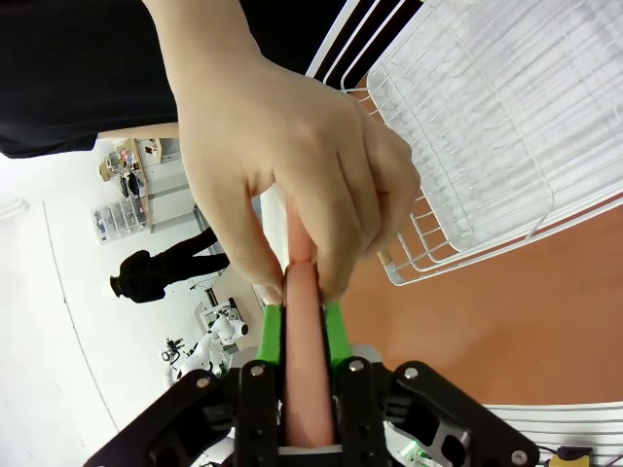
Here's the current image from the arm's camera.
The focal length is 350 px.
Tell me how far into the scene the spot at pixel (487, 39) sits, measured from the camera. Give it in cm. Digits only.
34.4
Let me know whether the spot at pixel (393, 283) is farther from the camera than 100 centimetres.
No.
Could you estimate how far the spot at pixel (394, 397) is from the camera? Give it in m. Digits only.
0.099
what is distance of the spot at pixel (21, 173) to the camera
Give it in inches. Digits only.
153.7
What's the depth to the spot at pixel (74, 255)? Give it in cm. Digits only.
449.0
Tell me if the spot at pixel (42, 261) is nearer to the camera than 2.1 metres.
No.
